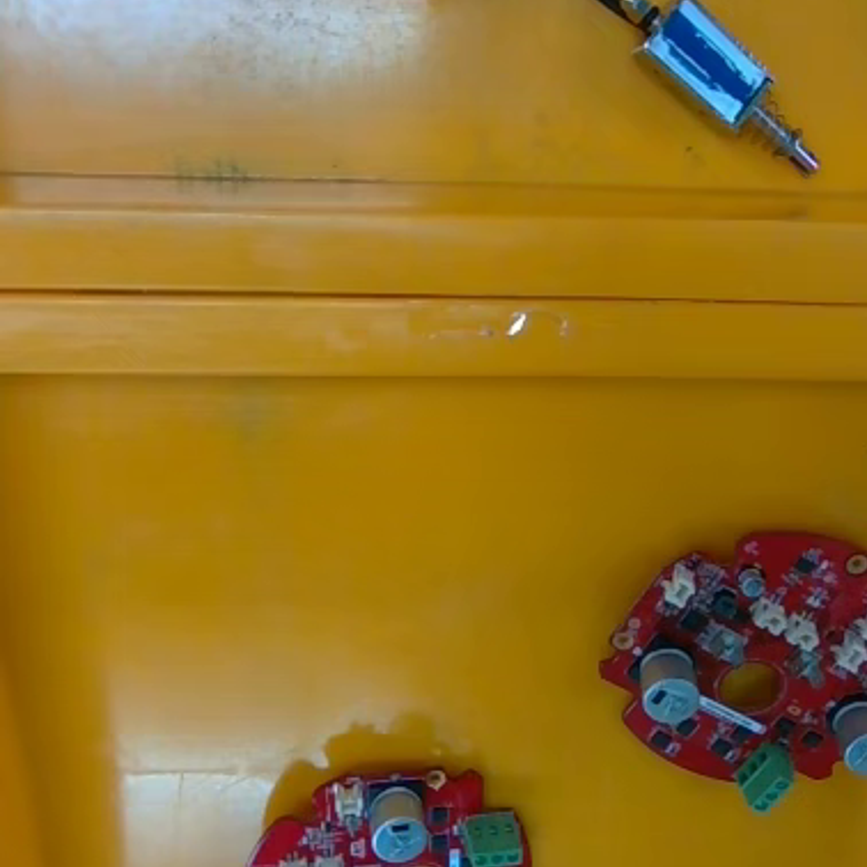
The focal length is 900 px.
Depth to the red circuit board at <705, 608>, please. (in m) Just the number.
0.256

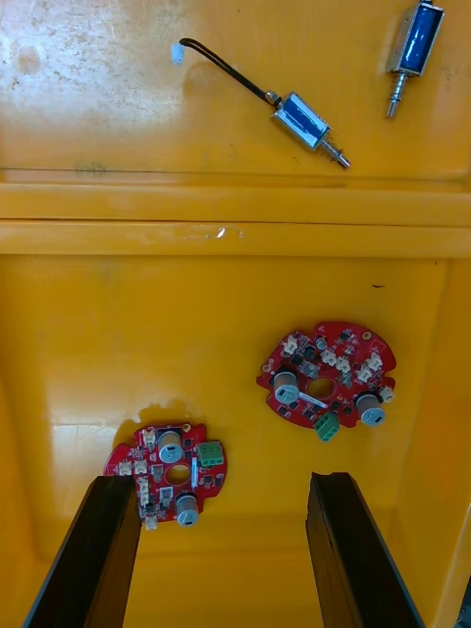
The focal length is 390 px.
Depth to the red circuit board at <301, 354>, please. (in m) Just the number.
0.256

